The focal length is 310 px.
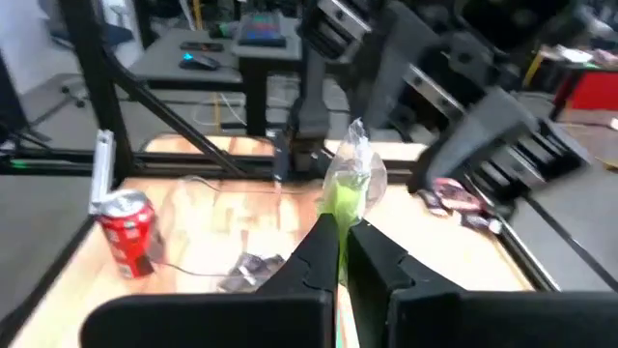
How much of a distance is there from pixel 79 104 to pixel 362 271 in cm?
337.3

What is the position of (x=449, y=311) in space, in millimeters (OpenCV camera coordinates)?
(16, 17, 38)

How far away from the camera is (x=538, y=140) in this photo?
0.180 m

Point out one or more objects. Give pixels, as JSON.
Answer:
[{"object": "light green candy", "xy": [350, 182]}]

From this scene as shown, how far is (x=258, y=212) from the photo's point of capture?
1.943 feet

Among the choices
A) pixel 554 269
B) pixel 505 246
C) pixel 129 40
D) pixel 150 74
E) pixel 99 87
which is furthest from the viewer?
pixel 129 40

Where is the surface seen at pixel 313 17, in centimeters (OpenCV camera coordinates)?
(-0.1, -9.9, 19.8)

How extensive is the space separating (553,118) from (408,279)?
356.3cm

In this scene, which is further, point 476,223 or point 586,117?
point 586,117

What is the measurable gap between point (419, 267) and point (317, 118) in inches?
21.19

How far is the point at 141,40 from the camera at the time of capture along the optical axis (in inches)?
121.57

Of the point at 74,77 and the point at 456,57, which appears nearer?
the point at 456,57

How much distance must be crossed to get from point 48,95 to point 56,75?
268 millimetres

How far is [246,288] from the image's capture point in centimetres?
44.4

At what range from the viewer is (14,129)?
7.147 feet

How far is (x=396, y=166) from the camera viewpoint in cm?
74.6

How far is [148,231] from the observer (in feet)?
1.341

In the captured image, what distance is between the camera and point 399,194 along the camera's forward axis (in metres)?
0.679
